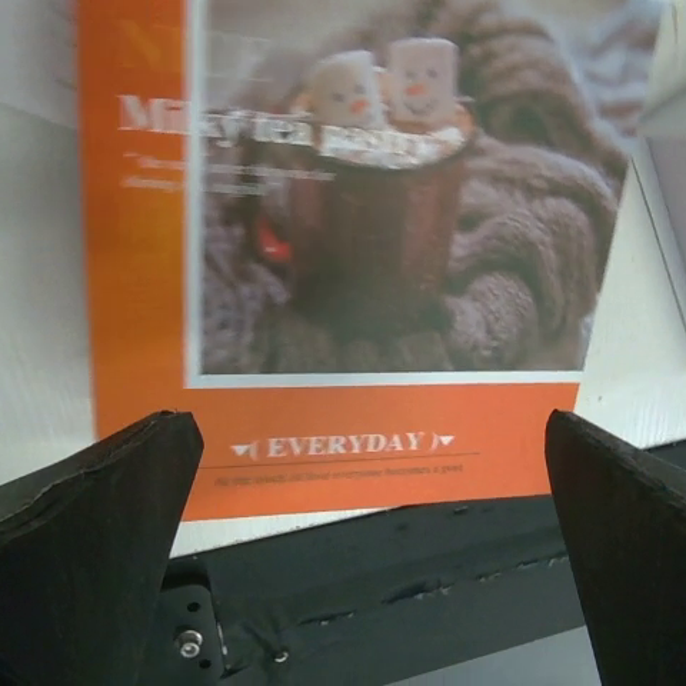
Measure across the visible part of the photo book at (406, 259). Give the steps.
Physical size ≈ 16.9 cm
Edge pixels: (87, 259), (606, 259)
Size in pixels = 606 − 87 = 519 px
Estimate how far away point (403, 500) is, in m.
0.23
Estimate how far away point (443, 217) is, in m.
0.20
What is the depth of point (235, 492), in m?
0.21
